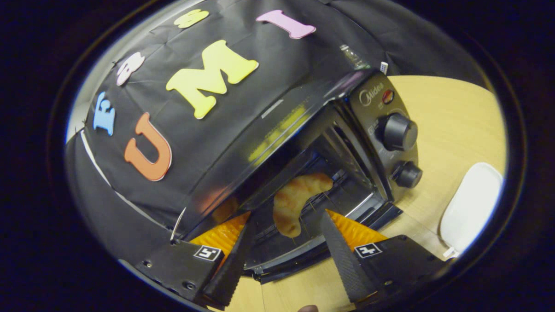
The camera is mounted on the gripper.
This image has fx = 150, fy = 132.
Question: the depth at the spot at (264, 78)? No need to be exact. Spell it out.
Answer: Fifty-two centimetres.

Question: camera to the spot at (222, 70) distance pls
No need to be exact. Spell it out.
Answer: Forty-nine centimetres.

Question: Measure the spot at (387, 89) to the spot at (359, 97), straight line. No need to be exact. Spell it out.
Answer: Four centimetres.

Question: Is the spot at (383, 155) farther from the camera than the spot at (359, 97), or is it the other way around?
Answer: The spot at (383, 155).

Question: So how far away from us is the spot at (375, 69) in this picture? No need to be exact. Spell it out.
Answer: Eight centimetres.

